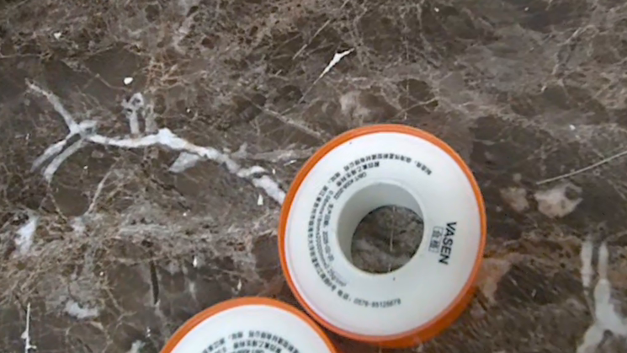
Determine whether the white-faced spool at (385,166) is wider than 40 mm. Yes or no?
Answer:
yes
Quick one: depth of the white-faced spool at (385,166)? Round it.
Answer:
8 in
